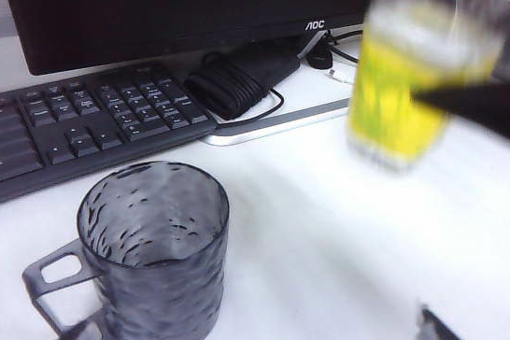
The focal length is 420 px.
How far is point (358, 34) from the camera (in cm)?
62.9
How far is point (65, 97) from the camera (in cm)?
40.1
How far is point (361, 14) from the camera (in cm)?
48.3
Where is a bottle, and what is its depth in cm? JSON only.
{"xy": [436, 22], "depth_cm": 19.9}
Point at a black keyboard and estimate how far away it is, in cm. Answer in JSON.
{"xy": [57, 132], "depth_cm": 36.5}
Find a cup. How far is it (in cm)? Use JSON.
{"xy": [150, 246], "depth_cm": 29.2}
